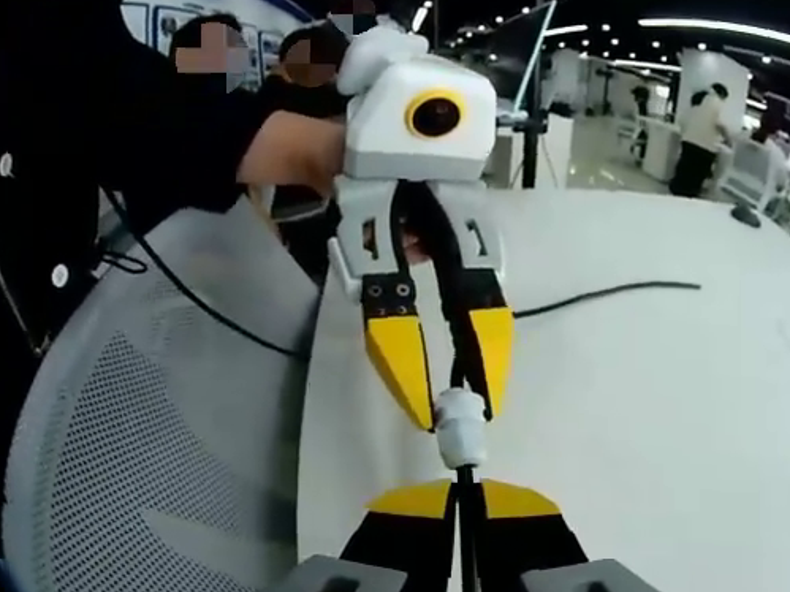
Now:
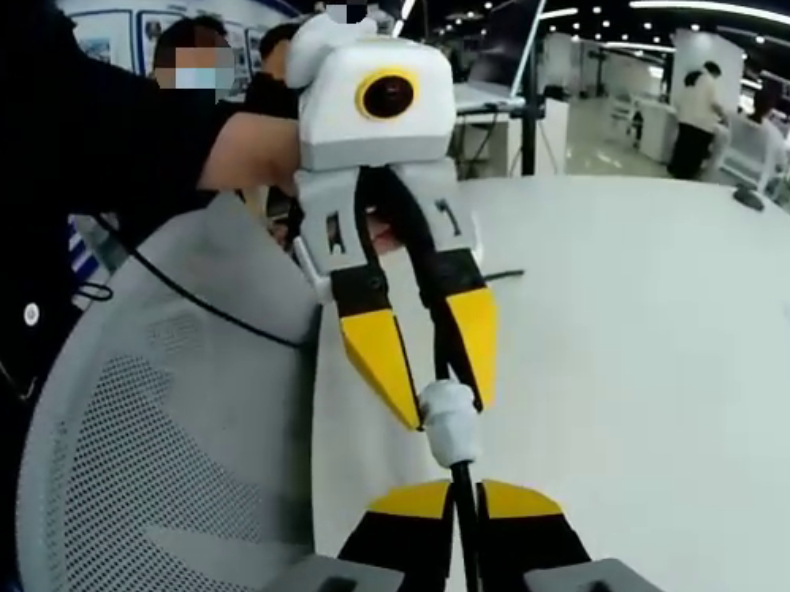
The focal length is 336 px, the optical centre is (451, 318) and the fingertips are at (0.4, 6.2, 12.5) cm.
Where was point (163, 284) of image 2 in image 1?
[165, 276]
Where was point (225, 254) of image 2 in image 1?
[228, 251]
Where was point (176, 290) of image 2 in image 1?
[177, 285]
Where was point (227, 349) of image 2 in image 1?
[222, 349]
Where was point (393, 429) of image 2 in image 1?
[404, 430]
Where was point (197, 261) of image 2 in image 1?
[199, 257]
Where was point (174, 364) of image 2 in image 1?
[171, 358]
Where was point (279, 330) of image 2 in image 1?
[272, 335]
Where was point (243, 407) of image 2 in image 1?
[235, 406]
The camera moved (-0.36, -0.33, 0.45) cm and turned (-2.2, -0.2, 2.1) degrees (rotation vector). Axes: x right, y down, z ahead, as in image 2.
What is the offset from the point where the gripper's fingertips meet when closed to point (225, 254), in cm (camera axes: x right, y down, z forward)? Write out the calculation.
Match in image 1: (228, 251)
Lens distortion: too large to triangulate
Depth ≈ 23.6 cm
Right of the camera ≈ -19.3 cm
Down from the camera ≈ -5.5 cm
Offset = (right, down, depth) - fingertips = (-19.3, -5.5, 23.6) - (0.4, 6.2, 12.5) = (-19.7, -11.7, 11.1) cm
Would closing now pinch that exact spot? no
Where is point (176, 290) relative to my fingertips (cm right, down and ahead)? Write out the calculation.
Match in image 1: (177, 285)
Lens distortion: too large to triangulate
Depth ≈ 17.6 cm
Right of the camera ≈ -19.2 cm
Down from the camera ≈ -1.9 cm
Offset = (right, down, depth) - fingertips = (-19.2, -1.9, 17.6) - (0.4, 6.2, 12.5) = (-19.6, -8.1, 5.1) cm
Would closing now pinch that exact spot? no
